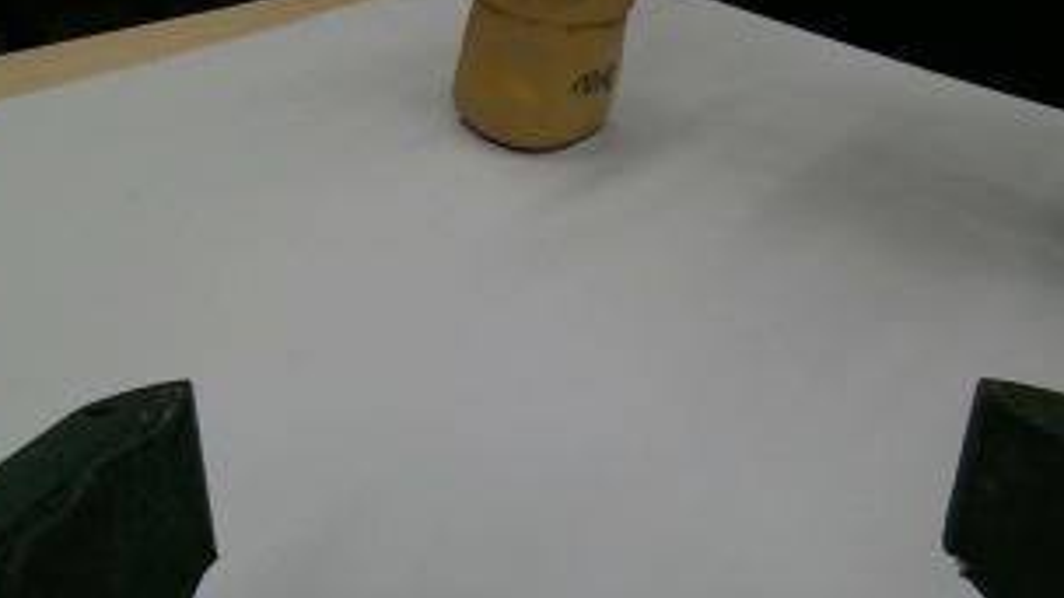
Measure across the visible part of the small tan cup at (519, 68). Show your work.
Actual size ≈ 7.5 cm
Edge pixels: (460, 68), (617, 68)
Apparent size = 617 - 460 = 157 px
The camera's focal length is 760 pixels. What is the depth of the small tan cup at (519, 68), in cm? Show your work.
Distance = focal length · actual size / apparent size = 760 · 7.5 / 157 = 36.3 cm
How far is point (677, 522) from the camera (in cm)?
21.6
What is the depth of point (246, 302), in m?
0.260
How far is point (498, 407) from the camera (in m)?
0.239
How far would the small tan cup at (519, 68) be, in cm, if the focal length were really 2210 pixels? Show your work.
Distance = focal length · actual size / apparent size = 2210 · 7.5 / 157 = 105.6 cm
